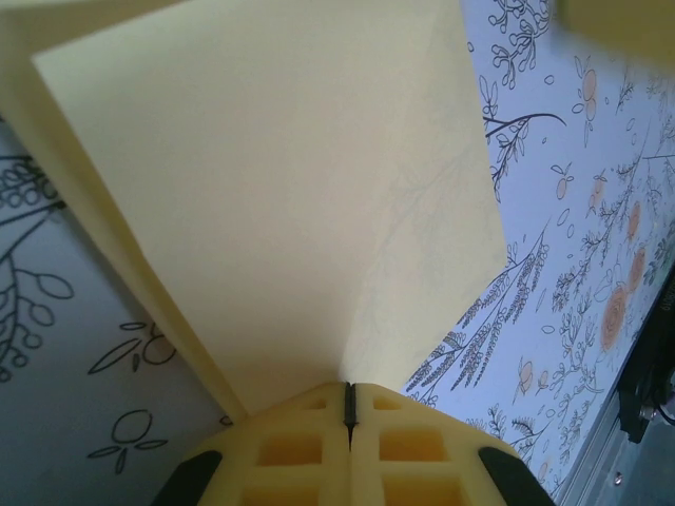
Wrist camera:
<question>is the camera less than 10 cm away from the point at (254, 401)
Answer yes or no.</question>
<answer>yes</answer>
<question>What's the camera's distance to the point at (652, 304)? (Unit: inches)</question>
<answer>about 11.5 in</answer>
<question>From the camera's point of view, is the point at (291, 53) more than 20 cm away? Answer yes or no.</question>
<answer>no</answer>
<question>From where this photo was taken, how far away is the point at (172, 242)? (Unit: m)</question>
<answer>about 0.062 m</answer>
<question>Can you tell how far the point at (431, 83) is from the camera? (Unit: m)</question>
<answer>about 0.099 m</answer>
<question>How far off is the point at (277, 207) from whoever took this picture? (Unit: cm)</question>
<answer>about 7.4 cm</answer>
